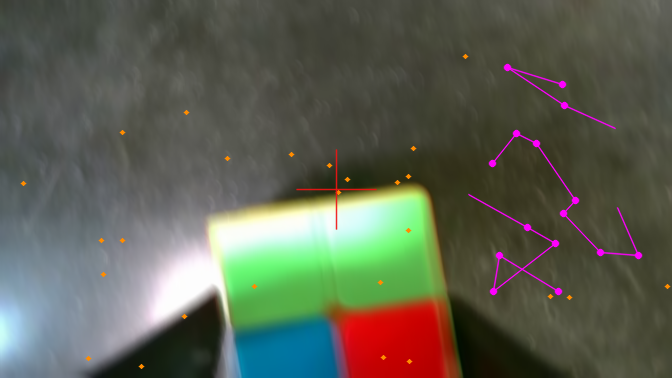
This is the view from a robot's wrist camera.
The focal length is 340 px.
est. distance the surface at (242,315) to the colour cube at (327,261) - 0.9 inches
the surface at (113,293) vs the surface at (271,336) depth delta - 2.0 inches
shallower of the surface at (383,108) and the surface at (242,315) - the surface at (242,315)
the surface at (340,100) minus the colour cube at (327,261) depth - 2.0 inches
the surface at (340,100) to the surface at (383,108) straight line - 0.6 inches
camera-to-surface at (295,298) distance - 3.0 inches
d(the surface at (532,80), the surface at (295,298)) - 4.7 inches
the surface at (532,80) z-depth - 5.1 inches
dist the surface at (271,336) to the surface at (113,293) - 3.3 inches
